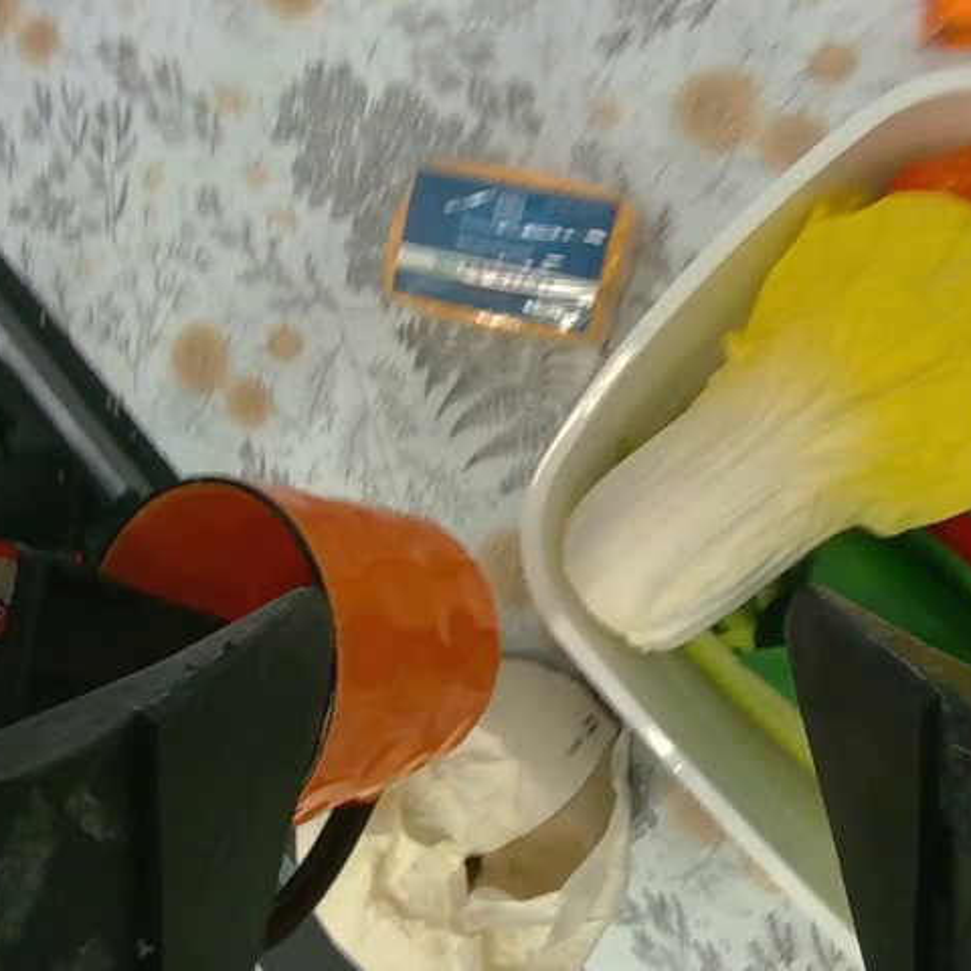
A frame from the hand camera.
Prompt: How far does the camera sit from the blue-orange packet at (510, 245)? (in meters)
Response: Approx. 0.398 m

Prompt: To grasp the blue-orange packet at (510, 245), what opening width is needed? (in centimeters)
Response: Approx. 7.4 cm

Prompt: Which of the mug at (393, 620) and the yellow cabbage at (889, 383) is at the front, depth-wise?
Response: The mug

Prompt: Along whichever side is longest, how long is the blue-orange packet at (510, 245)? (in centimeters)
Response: Approx. 11.6 cm

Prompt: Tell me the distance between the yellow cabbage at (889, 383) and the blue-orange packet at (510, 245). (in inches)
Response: Approx. 7.2 in

